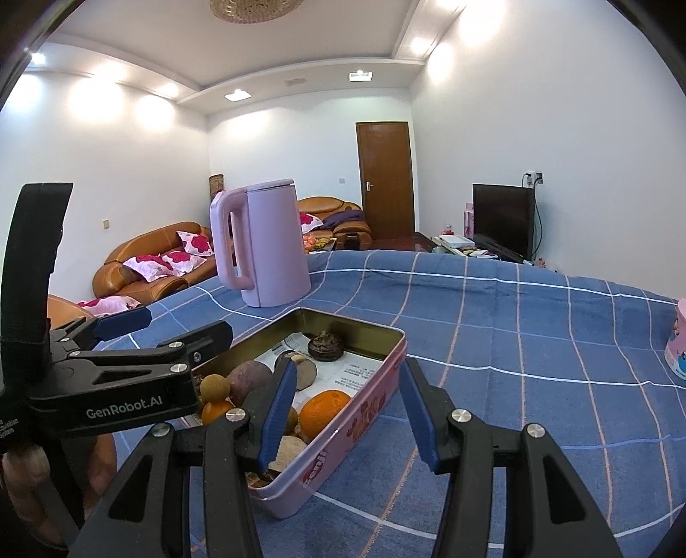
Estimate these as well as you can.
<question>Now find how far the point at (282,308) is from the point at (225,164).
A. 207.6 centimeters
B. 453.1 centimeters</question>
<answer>B</answer>
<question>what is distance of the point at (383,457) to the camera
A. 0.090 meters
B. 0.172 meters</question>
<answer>B</answer>
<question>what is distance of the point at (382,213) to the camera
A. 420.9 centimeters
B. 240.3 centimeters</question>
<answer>A</answer>
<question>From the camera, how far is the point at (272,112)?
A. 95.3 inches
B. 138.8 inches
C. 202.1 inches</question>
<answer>B</answer>
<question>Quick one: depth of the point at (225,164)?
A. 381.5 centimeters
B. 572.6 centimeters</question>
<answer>A</answer>
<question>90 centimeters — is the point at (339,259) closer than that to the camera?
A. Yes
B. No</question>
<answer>A</answer>
